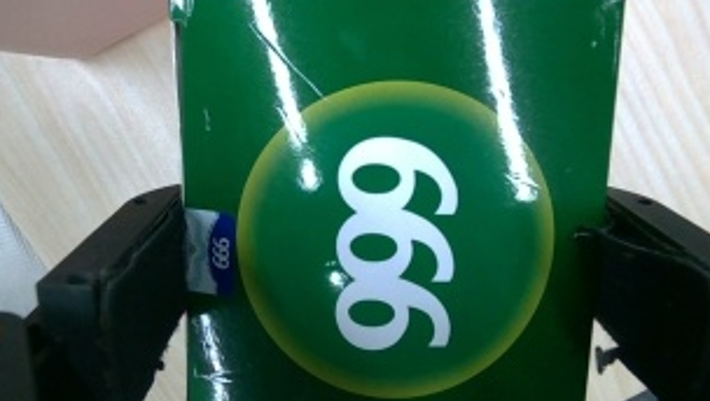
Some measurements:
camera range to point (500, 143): 8.2 centimetres
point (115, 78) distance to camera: 24.6 centimetres
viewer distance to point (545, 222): 8.4 centimetres
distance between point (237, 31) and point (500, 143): 4.6 centimetres
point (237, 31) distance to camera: 7.9 centimetres
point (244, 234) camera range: 8.6 centimetres
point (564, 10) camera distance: 7.7 centimetres
